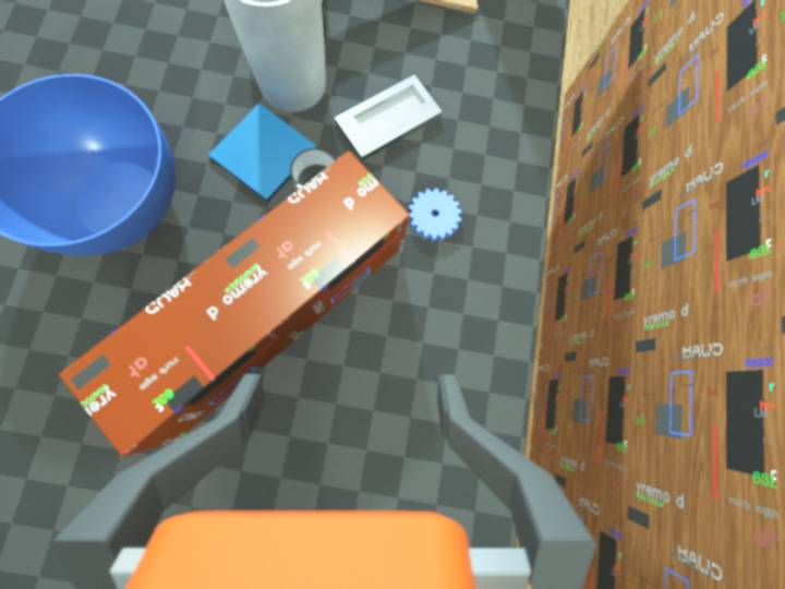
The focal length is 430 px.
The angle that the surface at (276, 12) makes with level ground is 90°.
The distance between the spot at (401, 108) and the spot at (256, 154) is 14 cm.
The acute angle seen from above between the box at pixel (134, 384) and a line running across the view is 42°.
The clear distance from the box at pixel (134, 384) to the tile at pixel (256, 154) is 5 cm.
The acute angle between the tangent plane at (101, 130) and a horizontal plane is 58°.
